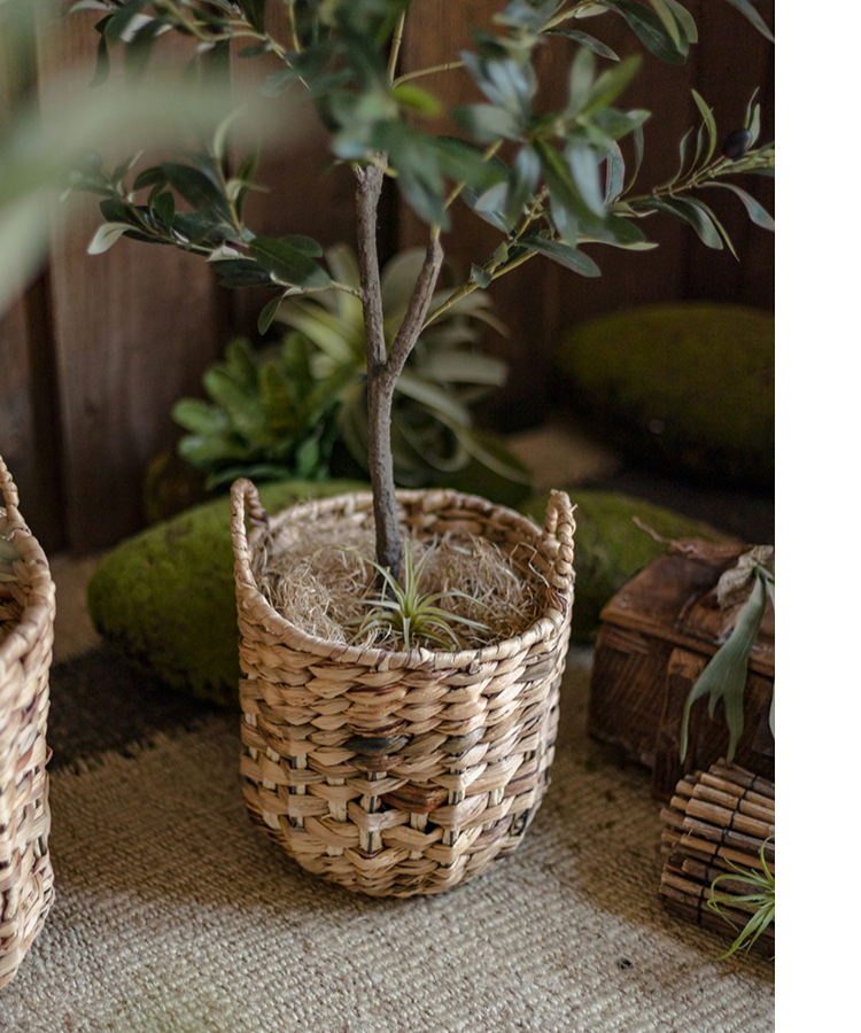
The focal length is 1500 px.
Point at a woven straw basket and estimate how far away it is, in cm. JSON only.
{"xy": [401, 714], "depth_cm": 122.1}
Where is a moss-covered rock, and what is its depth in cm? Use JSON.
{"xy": [185, 593], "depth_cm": 158.4}
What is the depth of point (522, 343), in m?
2.173
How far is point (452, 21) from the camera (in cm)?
186.2
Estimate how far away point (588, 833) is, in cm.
142.0
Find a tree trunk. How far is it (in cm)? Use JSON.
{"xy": [387, 362], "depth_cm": 128.4}
